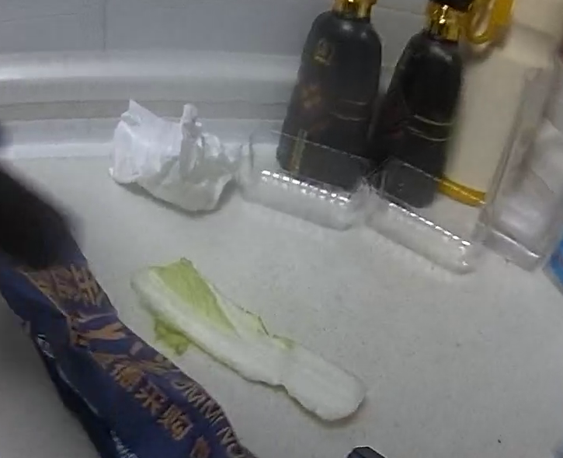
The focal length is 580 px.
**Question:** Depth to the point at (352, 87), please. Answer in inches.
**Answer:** approximately 12.8 inches

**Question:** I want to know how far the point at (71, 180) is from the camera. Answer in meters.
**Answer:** approximately 0.319 meters

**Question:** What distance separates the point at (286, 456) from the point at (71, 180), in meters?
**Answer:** approximately 0.204 meters

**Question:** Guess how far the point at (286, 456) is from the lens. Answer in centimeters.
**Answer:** approximately 20.1 centimeters

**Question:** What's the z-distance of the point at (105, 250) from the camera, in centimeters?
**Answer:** approximately 27.4 centimeters

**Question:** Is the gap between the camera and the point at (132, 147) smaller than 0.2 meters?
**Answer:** no

